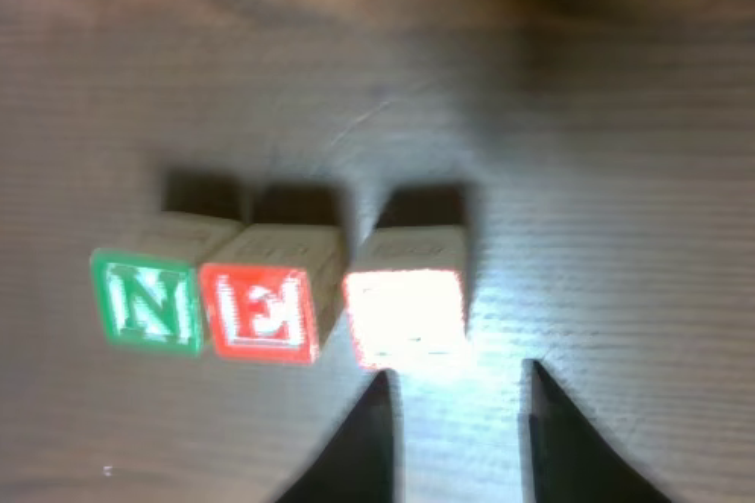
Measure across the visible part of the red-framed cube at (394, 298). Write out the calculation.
Physical size ≈ 3.1 cm
Edges: (347, 299), (464, 297)
Apparent size = √((464 - 347)² + (299 - 297)²) = 117 px
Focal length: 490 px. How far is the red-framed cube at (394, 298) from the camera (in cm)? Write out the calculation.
Distance from the camera = focal length × physical size / apparent size = 490 × 3.1 / 117 = 13.0 cm
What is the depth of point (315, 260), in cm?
13.6
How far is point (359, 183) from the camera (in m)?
0.150
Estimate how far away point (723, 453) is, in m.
0.173
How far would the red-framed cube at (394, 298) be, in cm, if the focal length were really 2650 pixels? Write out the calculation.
Distance from the camera = focal length × physical size / apparent size = 2650 × 3.1 / 117 = 70.2 cm
